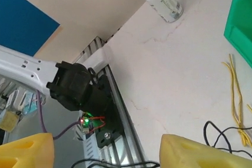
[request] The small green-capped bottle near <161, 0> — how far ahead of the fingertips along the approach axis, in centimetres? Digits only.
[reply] 42.9
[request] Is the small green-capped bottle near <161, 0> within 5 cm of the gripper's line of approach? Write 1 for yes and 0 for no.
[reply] 0
